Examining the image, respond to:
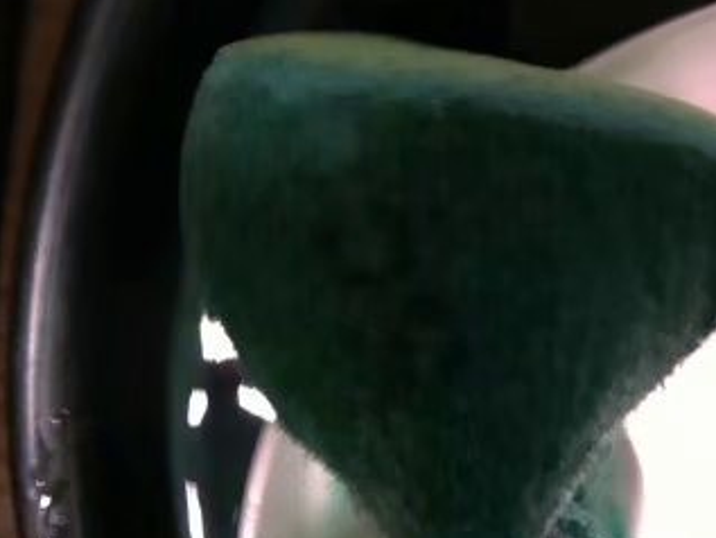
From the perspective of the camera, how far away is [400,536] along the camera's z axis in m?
0.077

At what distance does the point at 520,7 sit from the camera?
0.104 m

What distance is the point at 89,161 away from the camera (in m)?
0.104

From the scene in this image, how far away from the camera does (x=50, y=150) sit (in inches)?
4.15

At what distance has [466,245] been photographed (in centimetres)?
6.8

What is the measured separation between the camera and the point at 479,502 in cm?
7.1

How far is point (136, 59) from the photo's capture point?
101 mm

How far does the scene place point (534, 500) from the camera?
72 millimetres
